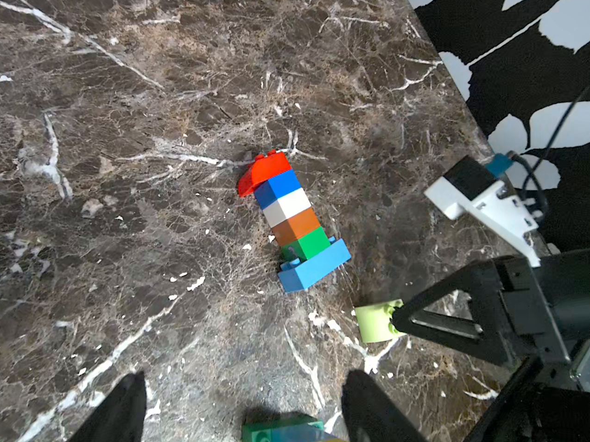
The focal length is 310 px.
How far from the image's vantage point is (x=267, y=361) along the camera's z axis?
0.894 feet

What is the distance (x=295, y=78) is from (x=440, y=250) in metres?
0.276

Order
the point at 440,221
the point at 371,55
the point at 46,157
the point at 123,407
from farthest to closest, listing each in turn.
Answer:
the point at 371,55
the point at 440,221
the point at 46,157
the point at 123,407

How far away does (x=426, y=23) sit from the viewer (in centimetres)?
67.5

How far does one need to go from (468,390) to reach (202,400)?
12.07 inches

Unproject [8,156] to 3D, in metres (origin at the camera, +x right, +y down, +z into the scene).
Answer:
(-0.217, -0.045, 0.200)

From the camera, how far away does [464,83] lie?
665mm

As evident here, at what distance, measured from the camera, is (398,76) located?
513mm

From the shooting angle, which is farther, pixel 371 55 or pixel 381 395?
pixel 371 55

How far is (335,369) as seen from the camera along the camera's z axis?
1.010 ft

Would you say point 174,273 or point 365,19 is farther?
point 365,19

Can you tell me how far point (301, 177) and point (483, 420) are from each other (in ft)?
1.048

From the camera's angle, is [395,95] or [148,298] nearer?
[148,298]

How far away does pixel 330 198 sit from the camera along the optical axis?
364mm

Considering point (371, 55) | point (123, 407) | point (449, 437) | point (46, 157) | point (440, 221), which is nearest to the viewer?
point (123, 407)

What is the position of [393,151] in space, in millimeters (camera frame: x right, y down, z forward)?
(128, -89, 450)

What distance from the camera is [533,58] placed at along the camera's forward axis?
1.930ft

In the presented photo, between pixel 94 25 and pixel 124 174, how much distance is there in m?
0.148

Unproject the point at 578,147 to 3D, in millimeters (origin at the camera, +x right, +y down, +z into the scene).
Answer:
(447, -113, 590)

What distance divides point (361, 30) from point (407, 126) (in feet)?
0.521

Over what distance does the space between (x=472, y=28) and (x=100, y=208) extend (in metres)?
0.702

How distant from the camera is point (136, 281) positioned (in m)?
0.230

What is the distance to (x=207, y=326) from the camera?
25.2cm
